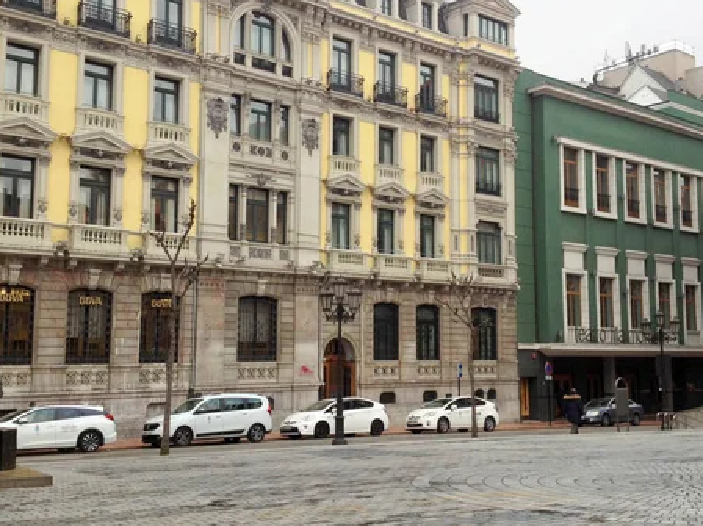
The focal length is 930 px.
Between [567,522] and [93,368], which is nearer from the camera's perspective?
[567,522]

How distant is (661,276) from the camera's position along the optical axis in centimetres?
5321

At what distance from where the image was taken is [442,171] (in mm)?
43689

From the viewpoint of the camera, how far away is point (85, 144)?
3259 cm

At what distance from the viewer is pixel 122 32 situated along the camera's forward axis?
34.1 meters

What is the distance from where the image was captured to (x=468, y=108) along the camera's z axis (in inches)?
1759

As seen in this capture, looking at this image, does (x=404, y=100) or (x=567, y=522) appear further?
(x=404, y=100)

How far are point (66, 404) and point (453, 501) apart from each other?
1995 cm

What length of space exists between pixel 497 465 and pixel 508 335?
2648 cm

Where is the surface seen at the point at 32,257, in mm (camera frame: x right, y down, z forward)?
(-10639, -186, 30997)

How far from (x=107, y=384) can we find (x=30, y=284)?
434 cm

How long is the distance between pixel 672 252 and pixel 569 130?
11.0 meters

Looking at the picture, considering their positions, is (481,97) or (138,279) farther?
(481,97)

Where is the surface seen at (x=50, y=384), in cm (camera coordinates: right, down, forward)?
(-1000, 403, 3104)

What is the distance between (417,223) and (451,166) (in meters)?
3.77

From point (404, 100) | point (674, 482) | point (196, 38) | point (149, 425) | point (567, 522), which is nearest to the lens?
point (567, 522)

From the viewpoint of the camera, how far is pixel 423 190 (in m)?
42.6

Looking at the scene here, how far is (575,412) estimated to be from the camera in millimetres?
35062

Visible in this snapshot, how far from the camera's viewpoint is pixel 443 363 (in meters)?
42.3

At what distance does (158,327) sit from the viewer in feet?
112

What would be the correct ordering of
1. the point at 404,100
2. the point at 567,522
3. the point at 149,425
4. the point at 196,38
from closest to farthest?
the point at 567,522 < the point at 149,425 < the point at 196,38 < the point at 404,100

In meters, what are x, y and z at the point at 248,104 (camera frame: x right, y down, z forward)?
(-4.16, -6.39, 37.21)

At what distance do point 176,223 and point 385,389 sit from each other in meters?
11.9
